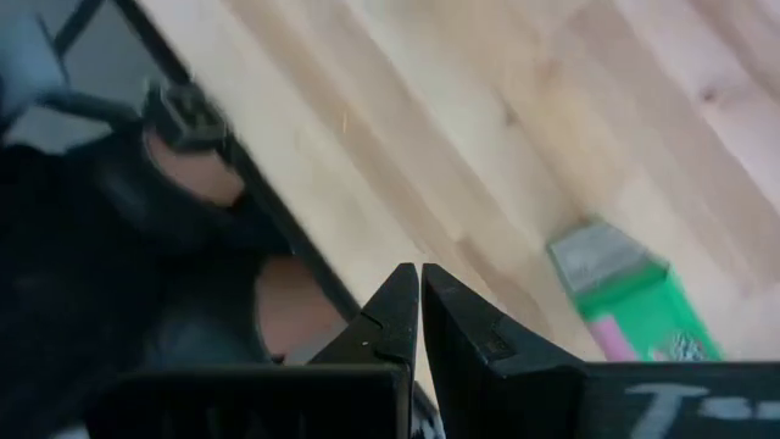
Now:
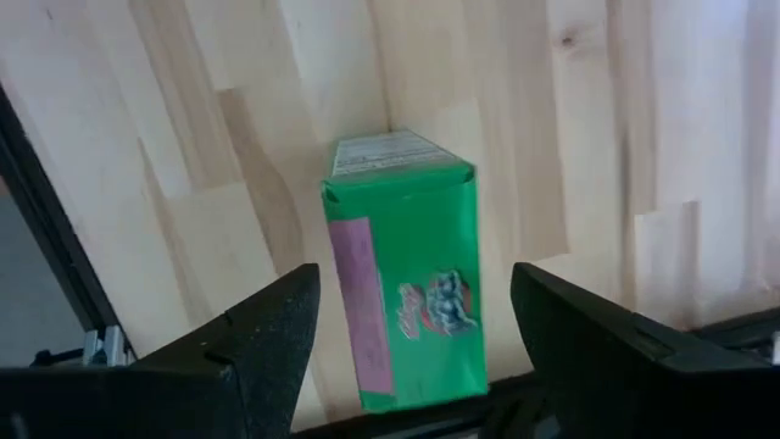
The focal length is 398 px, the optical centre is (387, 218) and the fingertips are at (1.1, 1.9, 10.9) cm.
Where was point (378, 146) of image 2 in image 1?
[588, 251]
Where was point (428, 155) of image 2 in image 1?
[630, 257]
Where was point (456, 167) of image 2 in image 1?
[655, 272]
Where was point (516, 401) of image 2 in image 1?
out of view
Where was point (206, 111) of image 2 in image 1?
[453, 256]
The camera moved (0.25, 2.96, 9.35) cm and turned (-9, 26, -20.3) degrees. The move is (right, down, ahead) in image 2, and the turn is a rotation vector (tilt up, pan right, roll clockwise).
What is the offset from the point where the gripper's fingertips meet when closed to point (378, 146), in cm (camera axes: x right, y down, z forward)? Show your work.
In image 1: (588, 251)
Lens distortion: small
With the camera's turn undone = (588, 251) rotated by (9, -26, 20.3) degrees = (384, 219)
Shift in y = 219 - 146 = 73 px
Pixels from centre = 219 - 218 = 1 px
Depth = (focal length · move down - pixels from centre · move ahead) / shift = (398 · 2.96 - 1 · 9.35) / 73 = (1178.08 - 9.35) / 73 = 1168.73 / 73 = 16.0 cm
Right of the camera = (x - centre x) · depth / focal length = (378 - 387) · 16.0 / 398 = -0.4 cm
Down from the camera = (y - centre y) · depth / focal length = (146 - 218) · 16.0 / 398 = -2.9 cm
From the fingertips = (right, down, depth) - fingertips = (-0.4, -2.9, 16.0) - (1.1, 1.9, 10.9) = (-1.5, -4.8, 5.1) cm
Would closing now pinch that exact spot? no
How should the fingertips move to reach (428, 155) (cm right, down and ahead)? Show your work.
In image 1: (630, 257)
Lens distortion: small
With the camera's turn undone = (630, 257) rotated by (9, -26, 20.3) degrees = (413, 234)
Shift in y = 234 - 155 = 79 px
Pixels from centre = 234 - 218 = 16 px
Depth = (focal length · move down - pixels from centre · move ahead) / shift = (398 · 2.96 - 16 · 9.35) / 79 = (1178.08 - 149.6) / 79 = 1028.48 / 79 = 13.0 cm
Right of the camera = (x - centre x) · depth / focal length = (428 - 387) · 13.0 / 398 = 1.3 cm
Down from the camera = (y - centre y) · depth / focal length = (155 - 218) · 13.0 / 398 = -2.1 cm
From the fingertips = (right, down, depth) - fingertips = (1.3, -2.1, 13.0) - (1.1, 1.9, 10.9) = (0.2, -4.0, 2.1) cm
Would closing now pinch that exact spot? no
